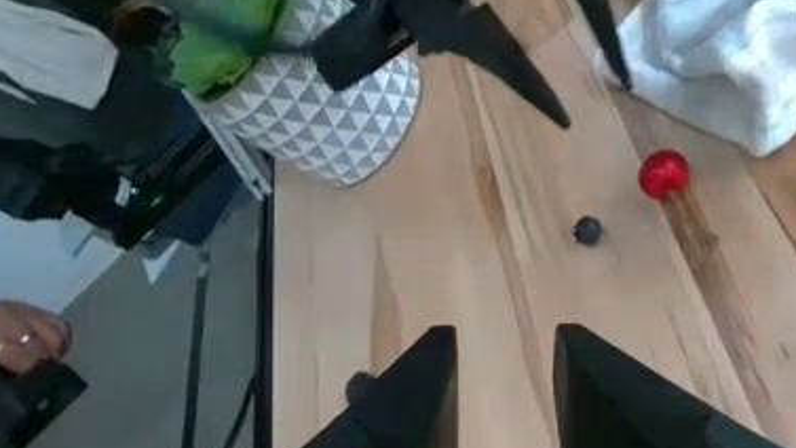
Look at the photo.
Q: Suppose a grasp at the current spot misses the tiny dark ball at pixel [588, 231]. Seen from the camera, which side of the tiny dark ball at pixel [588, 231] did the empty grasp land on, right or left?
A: Left
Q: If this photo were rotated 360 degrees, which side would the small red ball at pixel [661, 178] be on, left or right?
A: Right
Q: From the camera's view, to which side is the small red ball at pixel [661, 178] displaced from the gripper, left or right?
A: Right
